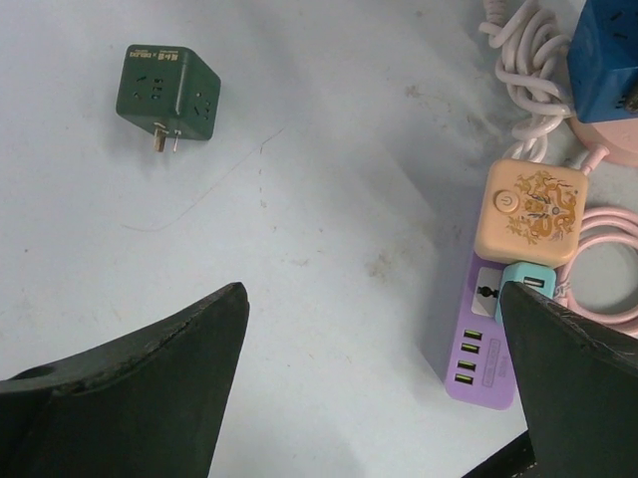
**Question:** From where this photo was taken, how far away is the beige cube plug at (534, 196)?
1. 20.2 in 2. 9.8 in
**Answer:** 2.

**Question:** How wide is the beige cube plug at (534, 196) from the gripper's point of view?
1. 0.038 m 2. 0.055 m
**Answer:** 2.

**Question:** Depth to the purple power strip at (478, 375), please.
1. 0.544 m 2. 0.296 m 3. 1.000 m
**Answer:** 2.

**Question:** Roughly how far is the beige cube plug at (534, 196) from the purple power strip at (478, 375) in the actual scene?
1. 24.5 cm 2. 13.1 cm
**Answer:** 2.

